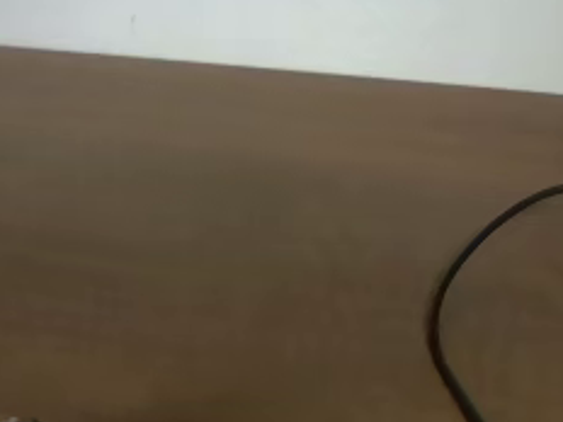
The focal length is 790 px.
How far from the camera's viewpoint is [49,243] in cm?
46.3

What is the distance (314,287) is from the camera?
1.342 ft

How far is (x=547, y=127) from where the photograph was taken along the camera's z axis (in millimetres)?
542

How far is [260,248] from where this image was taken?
44.1cm

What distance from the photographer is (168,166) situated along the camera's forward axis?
0.532 meters

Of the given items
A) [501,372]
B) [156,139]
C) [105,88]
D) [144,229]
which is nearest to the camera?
[501,372]

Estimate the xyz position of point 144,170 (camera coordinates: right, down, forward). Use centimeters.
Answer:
(-8.4, -2.6, 52.7)

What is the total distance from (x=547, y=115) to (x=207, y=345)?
0.322 meters

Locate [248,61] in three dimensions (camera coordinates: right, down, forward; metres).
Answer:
(-0.025, -0.124, 0.668)

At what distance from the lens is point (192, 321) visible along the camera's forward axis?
39.5 centimetres

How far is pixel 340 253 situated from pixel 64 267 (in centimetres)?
14.3

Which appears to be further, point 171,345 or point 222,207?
point 222,207

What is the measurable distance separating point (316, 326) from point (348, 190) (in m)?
0.128

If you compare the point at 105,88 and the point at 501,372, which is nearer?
the point at 501,372

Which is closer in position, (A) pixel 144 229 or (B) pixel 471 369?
(B) pixel 471 369

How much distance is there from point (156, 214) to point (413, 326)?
177 mm

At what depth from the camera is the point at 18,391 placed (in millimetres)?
365

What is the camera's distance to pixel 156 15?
67.4 centimetres

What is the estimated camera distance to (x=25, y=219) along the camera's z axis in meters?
0.488

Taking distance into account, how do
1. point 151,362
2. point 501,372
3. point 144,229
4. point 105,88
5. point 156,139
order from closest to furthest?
point 501,372
point 151,362
point 144,229
point 156,139
point 105,88

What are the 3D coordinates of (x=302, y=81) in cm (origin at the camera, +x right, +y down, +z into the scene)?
(1.8, -10.4, 63.9)

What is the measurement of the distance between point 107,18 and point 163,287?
34.6cm

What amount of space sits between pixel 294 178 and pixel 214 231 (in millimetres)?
71
